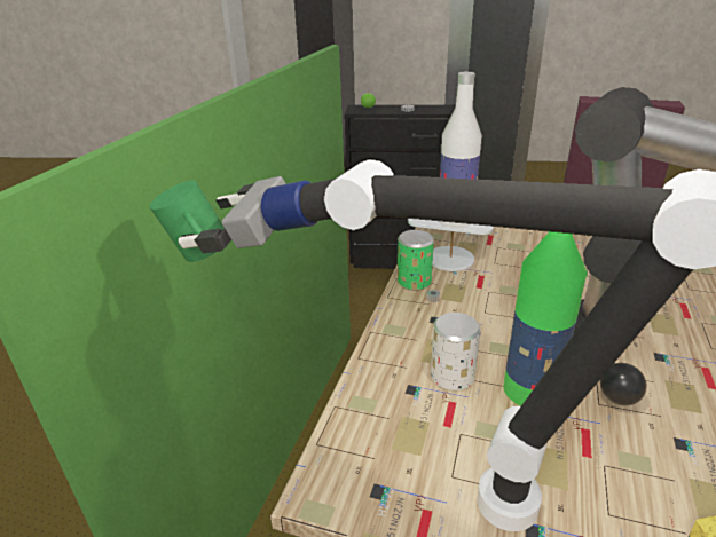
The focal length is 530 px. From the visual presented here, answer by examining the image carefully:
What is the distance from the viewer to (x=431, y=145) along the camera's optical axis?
2.23 meters

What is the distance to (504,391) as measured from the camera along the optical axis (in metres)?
0.86

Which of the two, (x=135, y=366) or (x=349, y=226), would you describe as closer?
(x=349, y=226)

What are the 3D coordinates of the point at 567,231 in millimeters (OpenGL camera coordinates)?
(187, 33, -471)

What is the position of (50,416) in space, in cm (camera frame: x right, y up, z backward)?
(-41.0, -19.8, -71.9)

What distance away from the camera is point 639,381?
796 mm

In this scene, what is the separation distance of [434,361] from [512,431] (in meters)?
0.27

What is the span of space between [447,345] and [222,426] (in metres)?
0.61

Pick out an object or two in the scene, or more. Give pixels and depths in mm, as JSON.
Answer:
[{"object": "ball", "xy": [623, 385], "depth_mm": 796}, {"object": "bottle", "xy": [543, 312], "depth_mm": 739}, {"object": "mug", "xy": [186, 215], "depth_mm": 683}]

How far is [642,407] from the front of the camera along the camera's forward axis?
829 mm

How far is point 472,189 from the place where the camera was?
0.51m

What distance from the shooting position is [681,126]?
30.55 inches

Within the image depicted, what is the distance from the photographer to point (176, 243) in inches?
28.55

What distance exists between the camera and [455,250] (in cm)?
125.8

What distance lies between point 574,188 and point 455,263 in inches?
29.36

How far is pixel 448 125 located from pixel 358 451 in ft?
2.05

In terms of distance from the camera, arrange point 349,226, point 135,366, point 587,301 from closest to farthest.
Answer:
1. point 349,226
2. point 135,366
3. point 587,301
